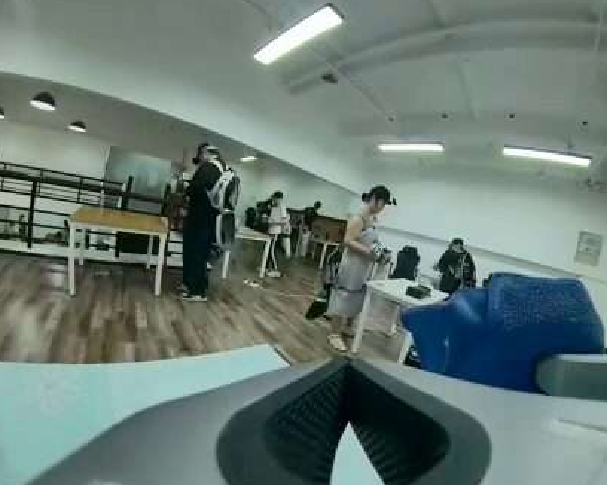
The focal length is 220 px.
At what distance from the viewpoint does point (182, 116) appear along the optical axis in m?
2.781

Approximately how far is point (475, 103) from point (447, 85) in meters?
0.494

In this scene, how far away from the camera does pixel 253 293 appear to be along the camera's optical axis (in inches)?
119.99

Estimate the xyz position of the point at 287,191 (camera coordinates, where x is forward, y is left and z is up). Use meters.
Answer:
(6.659, 0.481, 1.522)

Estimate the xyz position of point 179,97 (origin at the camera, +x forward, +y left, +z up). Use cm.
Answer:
(266.4, 174.7, 194.1)

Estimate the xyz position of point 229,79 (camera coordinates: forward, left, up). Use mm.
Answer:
(2966, 1179, 2412)

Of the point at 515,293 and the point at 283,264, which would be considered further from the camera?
the point at 283,264

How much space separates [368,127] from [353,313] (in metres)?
3.664

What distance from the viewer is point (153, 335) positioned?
1623 mm

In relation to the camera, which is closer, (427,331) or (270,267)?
(427,331)

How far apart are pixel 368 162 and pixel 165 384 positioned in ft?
18.736

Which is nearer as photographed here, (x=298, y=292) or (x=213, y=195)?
(x=213, y=195)

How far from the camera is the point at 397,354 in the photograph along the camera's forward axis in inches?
81.18

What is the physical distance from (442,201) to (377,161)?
1.946 meters

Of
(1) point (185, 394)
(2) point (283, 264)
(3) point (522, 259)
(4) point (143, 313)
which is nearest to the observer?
(1) point (185, 394)

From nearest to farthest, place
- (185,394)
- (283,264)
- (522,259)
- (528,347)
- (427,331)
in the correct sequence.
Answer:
(528,347) < (427,331) < (185,394) < (522,259) < (283,264)

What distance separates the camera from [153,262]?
9.847 feet

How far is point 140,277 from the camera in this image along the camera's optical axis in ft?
8.457

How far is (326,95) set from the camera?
11.654 feet

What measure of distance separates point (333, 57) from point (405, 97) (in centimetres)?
122.9

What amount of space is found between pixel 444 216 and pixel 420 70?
2.769 meters

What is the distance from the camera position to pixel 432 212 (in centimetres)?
411.2

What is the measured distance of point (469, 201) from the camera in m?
3.538
